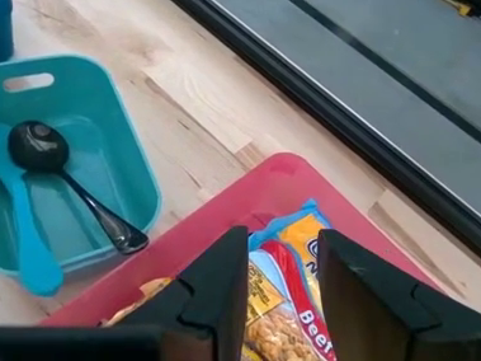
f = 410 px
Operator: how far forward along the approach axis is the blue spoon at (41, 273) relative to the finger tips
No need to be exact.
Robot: around 7 cm
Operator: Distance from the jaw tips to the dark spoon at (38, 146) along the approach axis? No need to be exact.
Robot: around 19 cm
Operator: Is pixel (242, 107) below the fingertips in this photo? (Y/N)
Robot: N
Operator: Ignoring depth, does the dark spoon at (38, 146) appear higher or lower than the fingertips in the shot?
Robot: higher
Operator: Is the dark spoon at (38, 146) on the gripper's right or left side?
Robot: left
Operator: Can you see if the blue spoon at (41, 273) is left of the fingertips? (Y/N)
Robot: Y
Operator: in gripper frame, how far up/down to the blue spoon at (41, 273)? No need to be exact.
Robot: down: 6 cm
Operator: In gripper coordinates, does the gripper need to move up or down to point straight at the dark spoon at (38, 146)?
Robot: down
